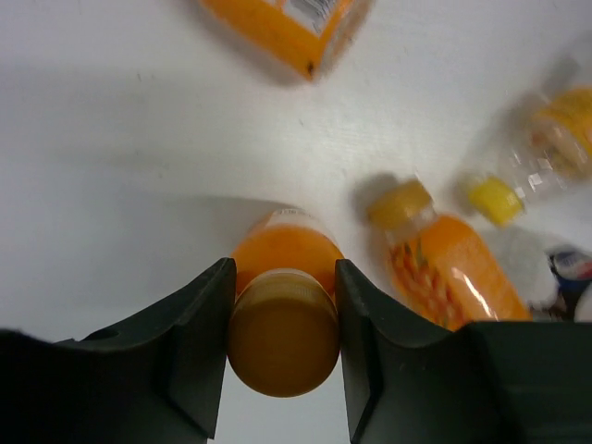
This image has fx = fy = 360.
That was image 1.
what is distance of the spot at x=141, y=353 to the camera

around 62 mm

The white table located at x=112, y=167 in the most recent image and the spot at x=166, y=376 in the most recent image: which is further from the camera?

the white table located at x=112, y=167 in the most recent image

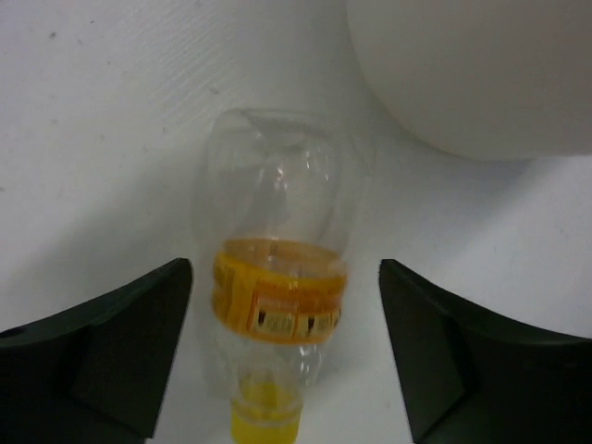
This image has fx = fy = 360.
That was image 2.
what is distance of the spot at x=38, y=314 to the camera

around 161 mm

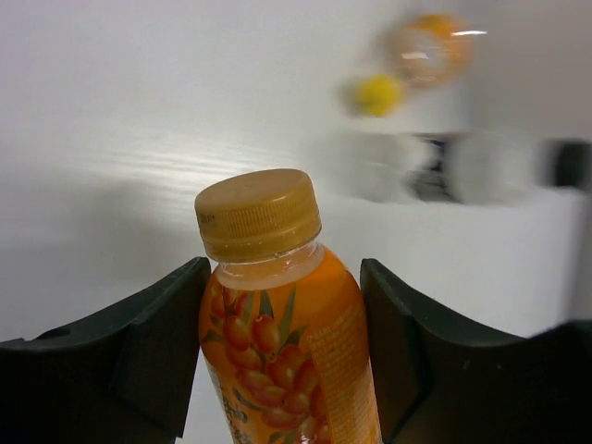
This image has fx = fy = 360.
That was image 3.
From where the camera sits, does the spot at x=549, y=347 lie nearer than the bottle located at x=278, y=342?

yes

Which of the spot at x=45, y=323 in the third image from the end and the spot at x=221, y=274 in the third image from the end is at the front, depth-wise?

the spot at x=221, y=274 in the third image from the end

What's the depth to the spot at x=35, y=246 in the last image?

around 193 mm

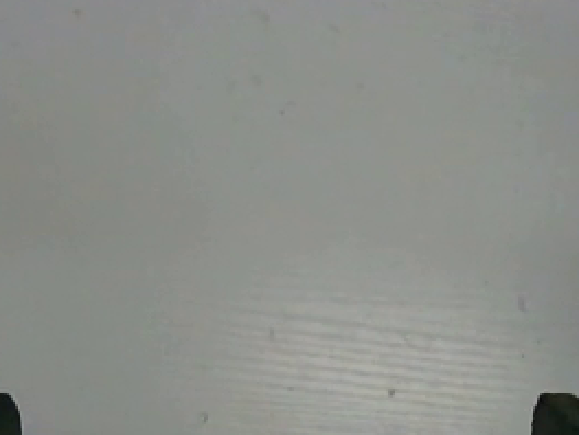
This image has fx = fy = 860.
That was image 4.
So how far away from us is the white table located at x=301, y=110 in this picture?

around 410 mm

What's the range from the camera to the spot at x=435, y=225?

around 408 mm

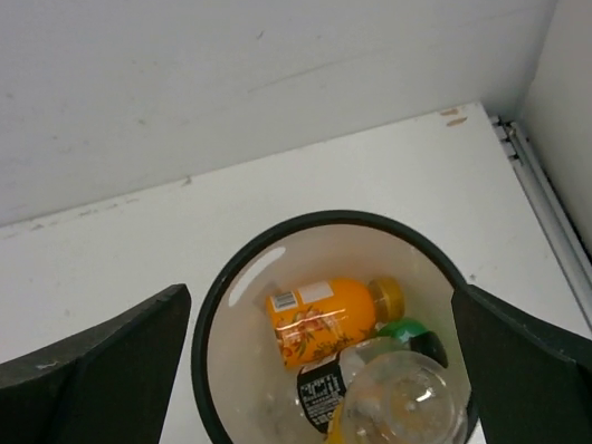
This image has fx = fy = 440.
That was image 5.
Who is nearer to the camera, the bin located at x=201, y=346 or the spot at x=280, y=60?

the bin located at x=201, y=346

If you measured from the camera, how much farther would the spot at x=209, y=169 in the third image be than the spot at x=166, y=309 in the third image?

around 141 mm

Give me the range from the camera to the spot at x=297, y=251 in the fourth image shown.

around 393 mm

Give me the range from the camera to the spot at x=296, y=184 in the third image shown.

around 118 mm

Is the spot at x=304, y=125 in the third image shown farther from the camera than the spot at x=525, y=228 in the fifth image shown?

no

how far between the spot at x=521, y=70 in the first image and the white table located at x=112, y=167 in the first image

around 277 mm

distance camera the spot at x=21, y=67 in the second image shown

around 150 mm

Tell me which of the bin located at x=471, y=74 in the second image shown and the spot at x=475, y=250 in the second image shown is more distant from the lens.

the spot at x=475, y=250 in the second image shown

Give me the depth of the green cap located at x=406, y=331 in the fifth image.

around 340 mm

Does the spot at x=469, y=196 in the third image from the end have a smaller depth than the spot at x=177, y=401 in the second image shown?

no

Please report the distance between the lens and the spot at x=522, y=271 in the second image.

around 201 mm

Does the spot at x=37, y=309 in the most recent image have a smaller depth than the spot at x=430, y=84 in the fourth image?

no

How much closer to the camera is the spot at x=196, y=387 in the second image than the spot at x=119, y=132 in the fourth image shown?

214 mm

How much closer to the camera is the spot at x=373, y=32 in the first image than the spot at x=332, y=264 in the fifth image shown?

138 mm

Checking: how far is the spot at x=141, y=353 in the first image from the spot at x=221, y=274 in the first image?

around 62 mm

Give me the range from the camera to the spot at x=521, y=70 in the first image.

around 244 mm

